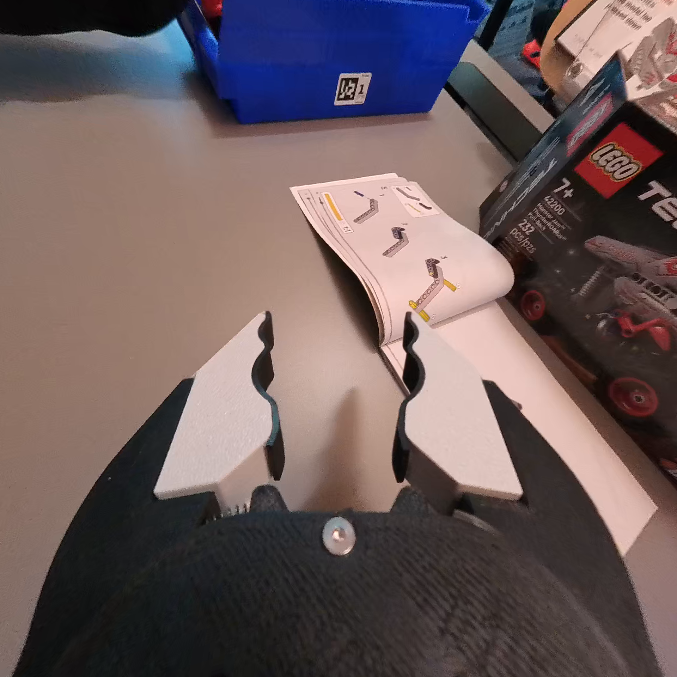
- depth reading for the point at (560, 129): 0.23 m.
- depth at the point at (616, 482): 0.21 m.
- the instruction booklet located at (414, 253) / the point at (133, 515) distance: 0.23 m.
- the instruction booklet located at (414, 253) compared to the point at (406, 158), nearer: The instruction booklet located at (414, 253).
